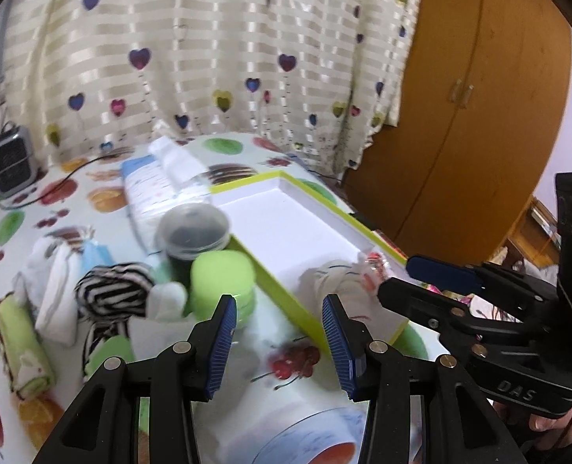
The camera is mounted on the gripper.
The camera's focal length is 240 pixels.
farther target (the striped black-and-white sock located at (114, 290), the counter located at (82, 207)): The counter
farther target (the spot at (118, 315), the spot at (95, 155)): The spot at (95, 155)
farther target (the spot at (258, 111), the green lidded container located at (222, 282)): The spot at (258, 111)
